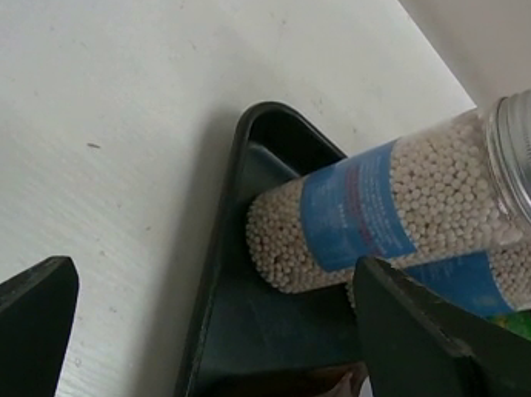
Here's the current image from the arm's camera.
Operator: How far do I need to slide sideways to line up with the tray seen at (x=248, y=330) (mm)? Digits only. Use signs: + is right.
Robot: 13
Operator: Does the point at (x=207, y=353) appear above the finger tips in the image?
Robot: no
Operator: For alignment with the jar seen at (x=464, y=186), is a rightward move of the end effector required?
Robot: yes
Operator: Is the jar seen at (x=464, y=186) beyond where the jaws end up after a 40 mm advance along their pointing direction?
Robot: yes
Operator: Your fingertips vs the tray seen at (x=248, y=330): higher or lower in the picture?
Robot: higher
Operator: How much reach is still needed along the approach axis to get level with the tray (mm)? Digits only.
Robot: 60
